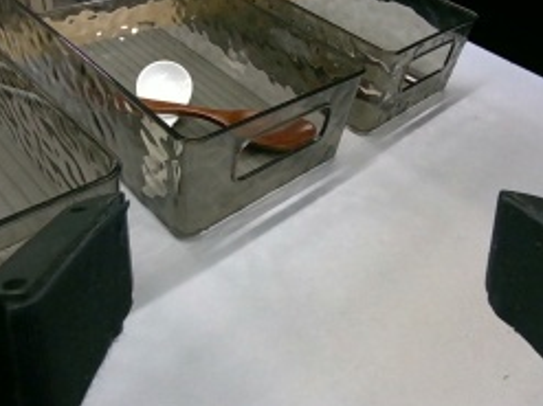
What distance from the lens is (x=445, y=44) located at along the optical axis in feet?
1.320

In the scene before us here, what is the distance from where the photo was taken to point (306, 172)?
35.0 cm

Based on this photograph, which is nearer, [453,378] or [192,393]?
[192,393]

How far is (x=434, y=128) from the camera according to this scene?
1.383 feet

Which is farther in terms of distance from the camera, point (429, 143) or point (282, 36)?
point (429, 143)

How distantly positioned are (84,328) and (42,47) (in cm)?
29.9

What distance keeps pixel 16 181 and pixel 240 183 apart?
14.1 cm

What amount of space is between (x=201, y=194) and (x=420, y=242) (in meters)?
0.152

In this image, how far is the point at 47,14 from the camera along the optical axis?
1.325ft

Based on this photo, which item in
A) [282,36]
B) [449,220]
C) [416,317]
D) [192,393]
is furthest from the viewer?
[282,36]

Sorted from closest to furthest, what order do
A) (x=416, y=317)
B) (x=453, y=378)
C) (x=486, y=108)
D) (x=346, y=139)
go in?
(x=453, y=378), (x=416, y=317), (x=346, y=139), (x=486, y=108)

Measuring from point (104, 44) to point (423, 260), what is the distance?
33.4 cm

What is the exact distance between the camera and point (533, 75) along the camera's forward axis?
0.535m

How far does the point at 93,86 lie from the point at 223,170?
9.6cm

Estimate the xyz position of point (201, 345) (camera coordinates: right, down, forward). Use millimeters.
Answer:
(-35, 72, 243)

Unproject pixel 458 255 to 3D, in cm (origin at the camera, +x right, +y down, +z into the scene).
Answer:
(12.4, 3.5, 31.7)

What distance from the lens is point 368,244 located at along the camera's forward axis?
311 mm

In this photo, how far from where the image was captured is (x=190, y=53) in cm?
44.5

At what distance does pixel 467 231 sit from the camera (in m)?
0.334

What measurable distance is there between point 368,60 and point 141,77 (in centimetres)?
17.4

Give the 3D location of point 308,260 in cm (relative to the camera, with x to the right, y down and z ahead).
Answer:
(2.3, 3.5, 29.3)

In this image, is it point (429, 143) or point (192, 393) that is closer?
point (192, 393)

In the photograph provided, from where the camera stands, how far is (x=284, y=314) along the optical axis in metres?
0.264
